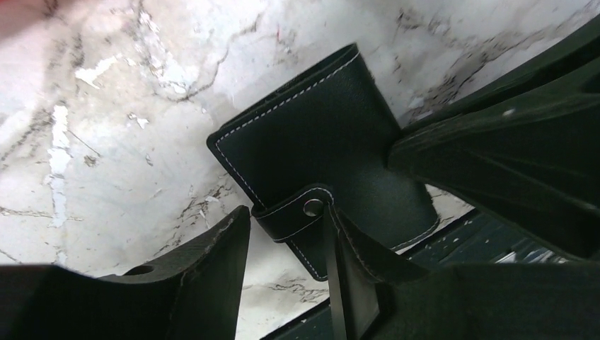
Operator: Where along the depth axis is the spot at pixel (x=175, y=137), counting from the camera?
Robot: 5.7 in
Operator: Camera-to-spot at pixel (x=345, y=127) range?
Robot: 5.4 in
Operator: At what distance from the camera does the spot at pixel (x=269, y=25) appear?
Robot: 5.4 in
Operator: What distance separates the spot at pixel (x=452, y=209) from the camera?
Robot: 7.6 in
Operator: The spot at pixel (x=424, y=221) is less than 9 in from camera, true?
Robot: yes
